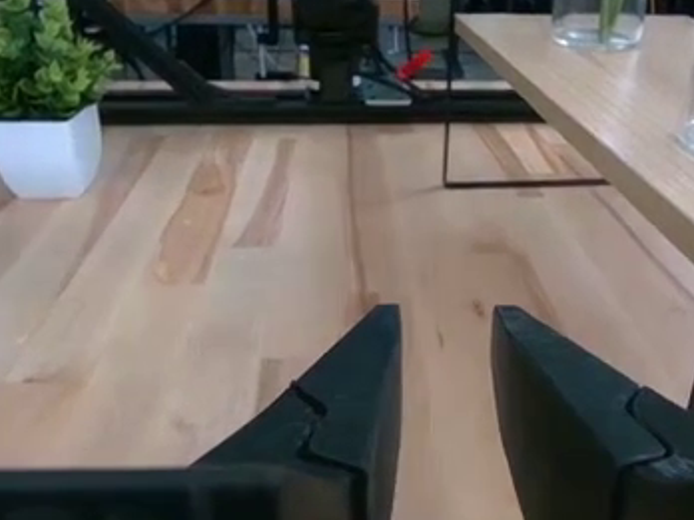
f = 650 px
Is the spot at column 553, row 228 more remote from the camera than the spot at column 322, row 397? Answer yes or no.
Yes.
How far back from the lens is the spot at column 324, row 409? (in inches) Round it. Spell it out.
Three inches.
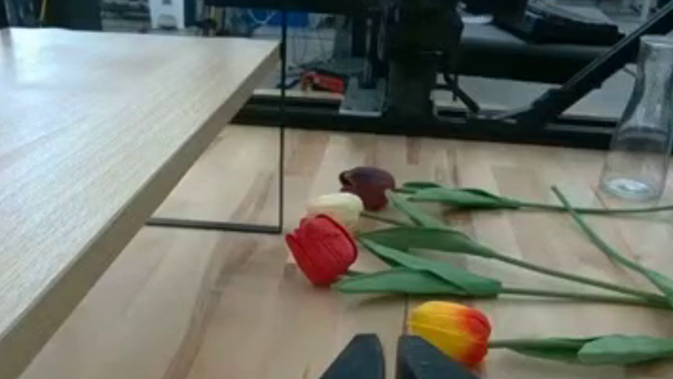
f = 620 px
Is the spot at column 643, row 228 more remote from the camera than the spot at column 609, row 378? Answer yes or no.
Yes.
How far back from the lens is the spot at column 38, row 54? (in inches) Round it. Spell it out.
Fourteen inches.
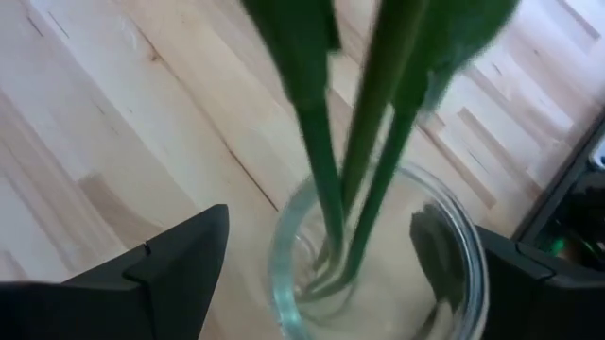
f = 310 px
How far back from the lens is the spot at column 546, row 143? (in inches) Round it. Spell it out.
Eleven inches.
